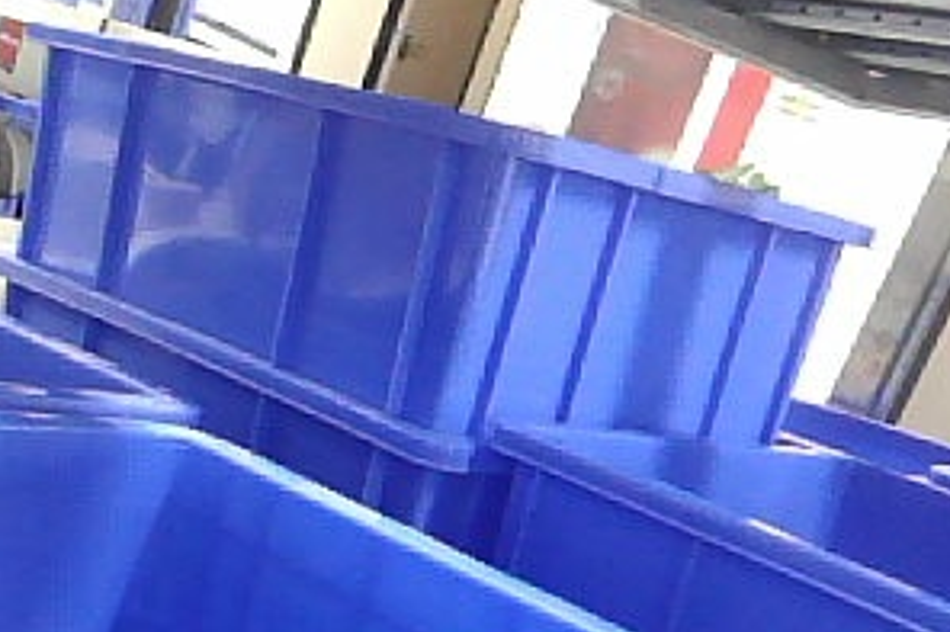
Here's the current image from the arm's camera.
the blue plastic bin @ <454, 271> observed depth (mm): 780
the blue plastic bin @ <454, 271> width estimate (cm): 15.0
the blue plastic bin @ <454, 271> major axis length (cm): 48.3
